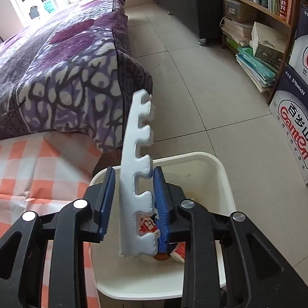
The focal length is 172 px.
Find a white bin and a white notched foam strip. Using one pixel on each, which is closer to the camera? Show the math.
White bin: pixel (216, 171), depth ≈ 25.0 cm
White notched foam strip: pixel (138, 171), depth ≈ 11.4 cm
Depths: 11.4 < 25.0
Answer: white notched foam strip
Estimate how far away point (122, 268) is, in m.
0.267
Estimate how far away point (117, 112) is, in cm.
38.3
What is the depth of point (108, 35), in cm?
42.1
